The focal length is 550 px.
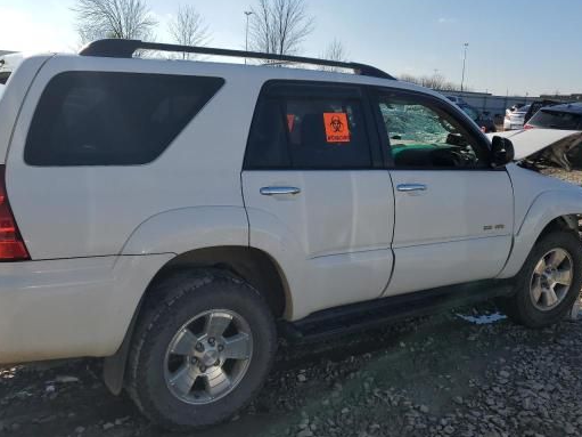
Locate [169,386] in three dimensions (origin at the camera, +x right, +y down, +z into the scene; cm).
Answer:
(-61, 84, 272)

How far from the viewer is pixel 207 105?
2.79 m

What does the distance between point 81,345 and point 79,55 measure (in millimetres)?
1357

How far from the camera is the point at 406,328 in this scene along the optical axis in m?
4.34

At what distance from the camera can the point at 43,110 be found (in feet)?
7.83

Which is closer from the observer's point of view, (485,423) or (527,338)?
(485,423)

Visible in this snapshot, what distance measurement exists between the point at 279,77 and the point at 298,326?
142cm

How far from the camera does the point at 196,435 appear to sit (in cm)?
286

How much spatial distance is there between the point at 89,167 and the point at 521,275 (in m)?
3.33

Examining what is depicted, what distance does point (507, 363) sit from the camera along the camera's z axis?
385 cm

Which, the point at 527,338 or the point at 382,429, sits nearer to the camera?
the point at 382,429

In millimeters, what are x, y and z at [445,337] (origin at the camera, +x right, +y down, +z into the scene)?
(1182, 906, 4219)

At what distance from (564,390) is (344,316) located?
149 cm

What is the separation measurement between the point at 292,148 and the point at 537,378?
224cm

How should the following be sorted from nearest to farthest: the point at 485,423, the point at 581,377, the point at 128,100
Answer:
the point at 128,100, the point at 485,423, the point at 581,377

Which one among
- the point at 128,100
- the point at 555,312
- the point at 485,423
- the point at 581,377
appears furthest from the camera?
the point at 555,312

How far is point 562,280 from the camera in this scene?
4.50 metres

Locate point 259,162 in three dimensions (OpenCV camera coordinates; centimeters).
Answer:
(-17, -30, 290)

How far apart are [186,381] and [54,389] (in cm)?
97

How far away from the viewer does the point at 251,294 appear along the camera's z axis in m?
2.87

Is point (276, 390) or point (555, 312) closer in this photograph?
point (276, 390)

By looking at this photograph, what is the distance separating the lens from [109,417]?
117 inches

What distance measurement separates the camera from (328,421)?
304 centimetres
